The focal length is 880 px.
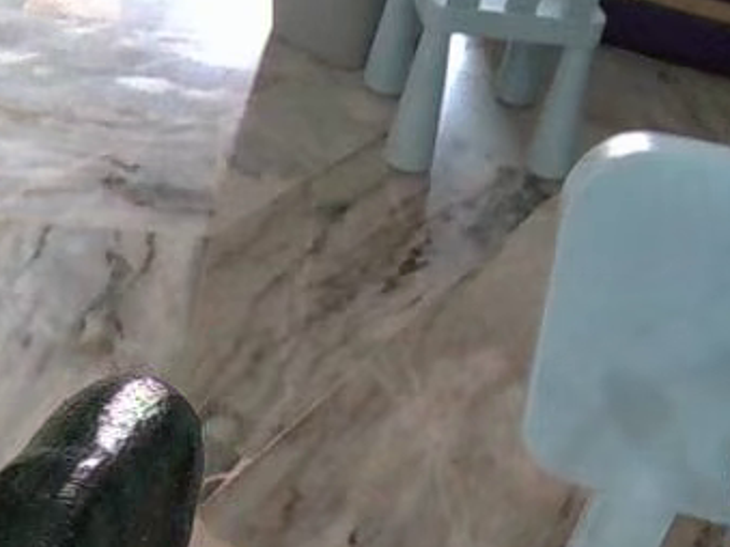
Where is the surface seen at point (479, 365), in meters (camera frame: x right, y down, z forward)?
(0.149, 0.120, 1.122)

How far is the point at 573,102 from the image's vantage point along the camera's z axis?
1378 mm

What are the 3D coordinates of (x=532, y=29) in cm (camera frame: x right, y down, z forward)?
(24.5, -35.1, 129.5)

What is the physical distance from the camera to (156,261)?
1.187 metres

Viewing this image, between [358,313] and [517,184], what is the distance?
0.423 meters

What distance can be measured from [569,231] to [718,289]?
0.070 meters

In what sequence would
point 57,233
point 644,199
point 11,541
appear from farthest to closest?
point 57,233, point 644,199, point 11,541

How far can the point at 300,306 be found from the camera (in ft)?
3.807

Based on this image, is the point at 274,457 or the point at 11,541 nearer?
the point at 11,541

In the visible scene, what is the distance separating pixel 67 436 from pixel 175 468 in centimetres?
1.4

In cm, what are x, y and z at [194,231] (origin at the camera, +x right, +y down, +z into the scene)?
(-23.4, -5.5, 124.2)

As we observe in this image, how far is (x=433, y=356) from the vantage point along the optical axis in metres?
1.124

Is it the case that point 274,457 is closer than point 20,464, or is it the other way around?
point 20,464

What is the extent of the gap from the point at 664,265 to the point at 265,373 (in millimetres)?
743

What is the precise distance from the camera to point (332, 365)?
1090 millimetres

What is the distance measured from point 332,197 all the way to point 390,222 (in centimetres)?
10.0

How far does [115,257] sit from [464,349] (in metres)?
0.476

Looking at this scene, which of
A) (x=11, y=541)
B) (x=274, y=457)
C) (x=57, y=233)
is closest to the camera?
(x=11, y=541)

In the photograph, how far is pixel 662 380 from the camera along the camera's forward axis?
40.4cm

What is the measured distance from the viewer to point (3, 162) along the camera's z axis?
51.01 inches

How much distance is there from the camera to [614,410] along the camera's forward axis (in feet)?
1.373

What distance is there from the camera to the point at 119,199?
127.0cm
